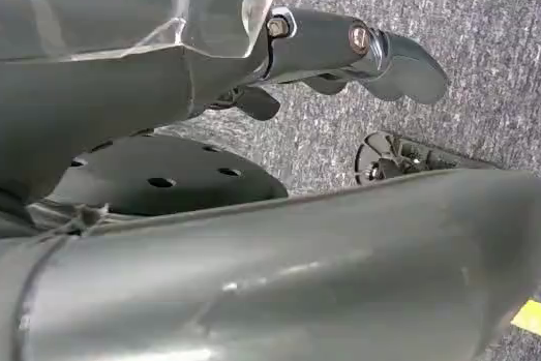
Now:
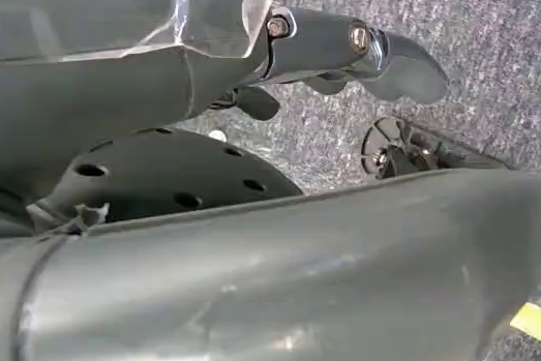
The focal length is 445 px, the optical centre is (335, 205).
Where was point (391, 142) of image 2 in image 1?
[382, 156]
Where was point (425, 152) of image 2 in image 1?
[416, 162]
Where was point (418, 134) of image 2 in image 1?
[408, 146]
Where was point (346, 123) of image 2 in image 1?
[337, 143]
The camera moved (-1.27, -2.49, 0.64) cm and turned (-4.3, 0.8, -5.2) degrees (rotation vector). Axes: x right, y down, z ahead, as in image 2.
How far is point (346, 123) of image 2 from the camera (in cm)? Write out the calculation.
Same point in image 1: (337, 143)
Lens distortion: small
Corrected for the turn = (337, 143) rotated by (4.3, -0.8, 5.2) degrees = (338, 109)
Disparity in y = 109 − 123 = -14 px
Pixels from centre = 109 − 205 = -96 px
Depth = (focal length × move down − pixels from centre × move ahead) ÷ disparity = (445 × (-2.49) − (-96) × 0.64) ÷ (-14) = (-1108.05 − (-61.44)) ÷ (-14) = -1046.61 ÷ (-14) = 74.8 cm
